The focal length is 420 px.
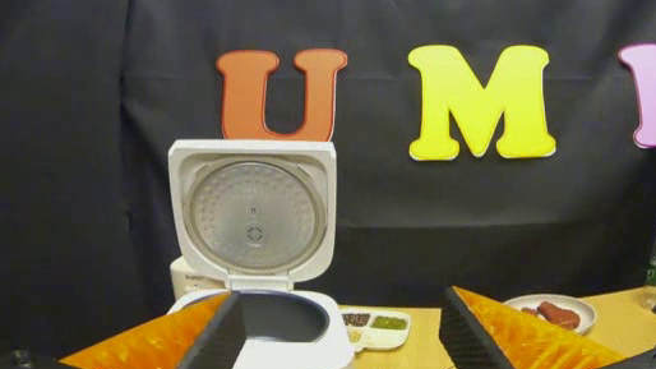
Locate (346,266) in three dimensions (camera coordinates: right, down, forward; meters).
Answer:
(0.039, 0.208, 0.894)

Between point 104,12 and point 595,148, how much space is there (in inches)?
47.98

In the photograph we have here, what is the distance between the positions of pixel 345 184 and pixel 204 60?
47.7 centimetres

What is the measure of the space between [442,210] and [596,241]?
387 mm

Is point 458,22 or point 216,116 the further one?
point 216,116

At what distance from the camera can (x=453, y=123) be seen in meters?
0.840

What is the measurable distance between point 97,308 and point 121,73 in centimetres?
65.7

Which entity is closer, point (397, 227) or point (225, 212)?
point (225, 212)

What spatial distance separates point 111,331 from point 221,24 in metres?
0.915

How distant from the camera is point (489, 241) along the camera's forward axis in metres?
0.837

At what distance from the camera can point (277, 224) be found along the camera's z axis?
0.568 m

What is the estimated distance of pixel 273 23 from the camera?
0.892 meters

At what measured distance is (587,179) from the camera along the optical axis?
0.777 m

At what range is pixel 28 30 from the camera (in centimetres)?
63.9

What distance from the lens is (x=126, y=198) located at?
0.925 m

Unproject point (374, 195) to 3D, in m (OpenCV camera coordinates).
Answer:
(0.100, 0.029, 0.877)

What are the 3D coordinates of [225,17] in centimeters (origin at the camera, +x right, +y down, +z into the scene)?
(-26.4, -46.0, 90.9)

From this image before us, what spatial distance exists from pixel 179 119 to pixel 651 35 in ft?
3.824

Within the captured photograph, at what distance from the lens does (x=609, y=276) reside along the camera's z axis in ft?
2.586

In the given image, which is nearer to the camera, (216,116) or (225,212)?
(225,212)

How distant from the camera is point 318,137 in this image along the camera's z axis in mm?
891
